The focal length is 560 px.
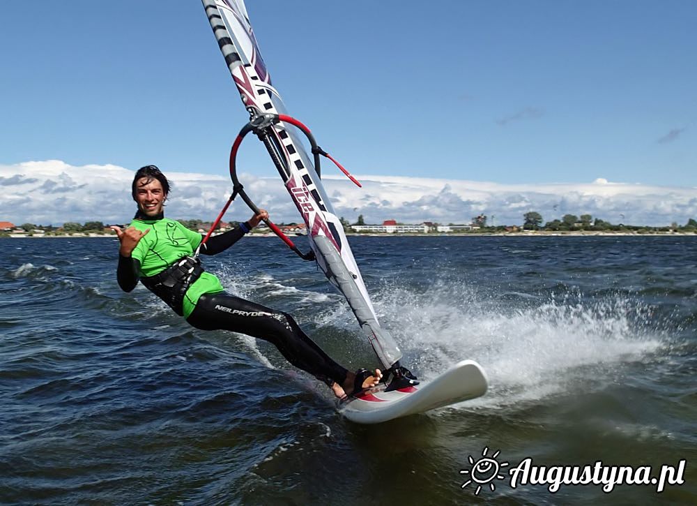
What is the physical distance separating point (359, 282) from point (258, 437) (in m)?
1.73

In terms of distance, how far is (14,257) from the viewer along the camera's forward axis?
37.6 m

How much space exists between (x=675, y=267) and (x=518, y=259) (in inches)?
306

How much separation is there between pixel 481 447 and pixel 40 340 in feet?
24.1

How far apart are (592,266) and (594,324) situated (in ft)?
45.7

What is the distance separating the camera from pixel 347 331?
9.30 meters

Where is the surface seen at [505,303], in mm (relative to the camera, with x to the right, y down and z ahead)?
(3190, 1018, 11320)

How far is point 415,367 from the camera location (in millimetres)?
7031

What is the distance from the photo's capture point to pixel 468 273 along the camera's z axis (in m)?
19.2

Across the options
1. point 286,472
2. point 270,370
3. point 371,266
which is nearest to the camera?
point 286,472

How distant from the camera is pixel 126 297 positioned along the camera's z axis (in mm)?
14227

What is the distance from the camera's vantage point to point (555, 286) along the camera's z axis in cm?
1432

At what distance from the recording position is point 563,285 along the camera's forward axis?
1455 centimetres

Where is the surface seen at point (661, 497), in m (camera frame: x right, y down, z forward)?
(2.04, 1.60, 3.65)

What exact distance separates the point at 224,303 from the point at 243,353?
3.63 metres

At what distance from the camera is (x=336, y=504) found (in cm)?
360

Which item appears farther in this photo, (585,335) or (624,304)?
(624,304)

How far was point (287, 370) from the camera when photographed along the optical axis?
7168 mm

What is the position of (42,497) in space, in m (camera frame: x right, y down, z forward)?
(-2.05, 1.64, 3.74)

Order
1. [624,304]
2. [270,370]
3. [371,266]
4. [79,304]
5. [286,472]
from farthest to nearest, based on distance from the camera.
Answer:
[371,266], [79,304], [624,304], [270,370], [286,472]

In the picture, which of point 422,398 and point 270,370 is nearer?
point 422,398

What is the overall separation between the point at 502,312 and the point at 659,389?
14.0 feet

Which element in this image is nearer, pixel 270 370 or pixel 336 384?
pixel 336 384
